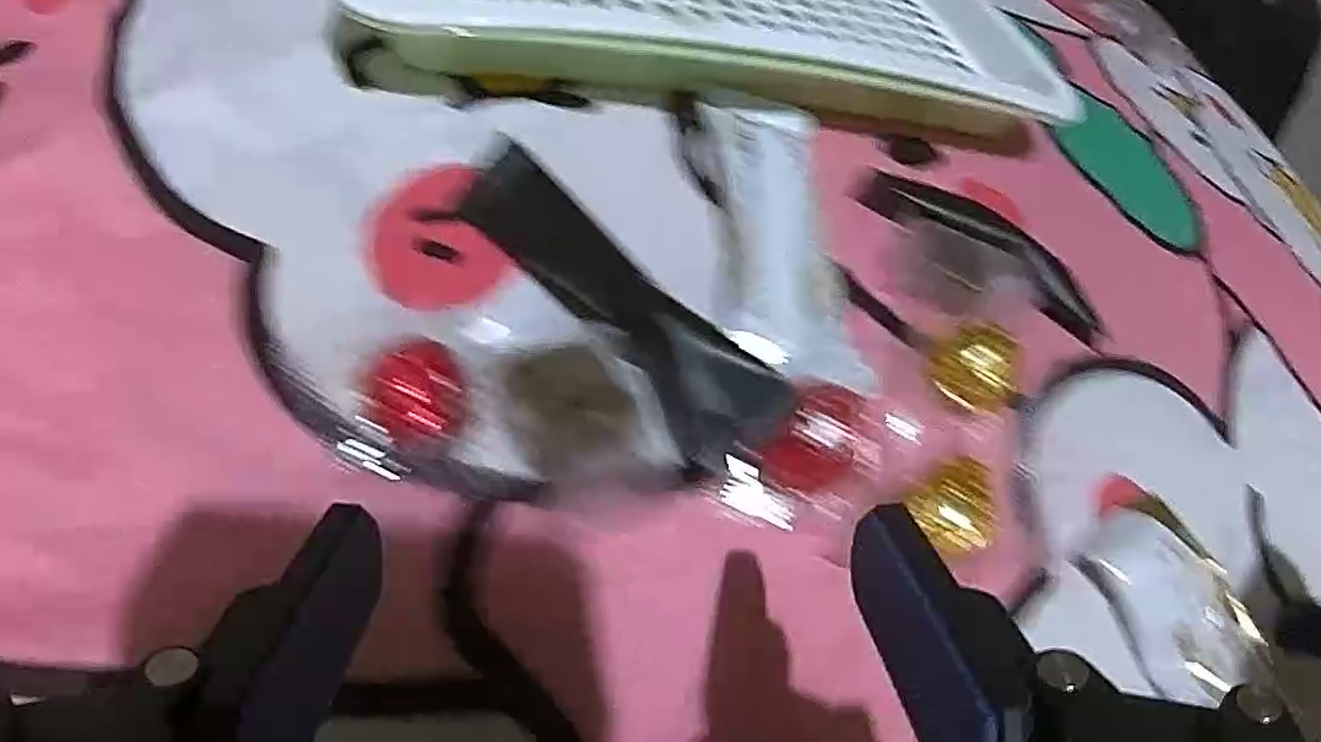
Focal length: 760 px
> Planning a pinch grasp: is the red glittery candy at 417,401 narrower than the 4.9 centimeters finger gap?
yes
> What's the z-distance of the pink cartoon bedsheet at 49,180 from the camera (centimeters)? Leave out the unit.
17.3
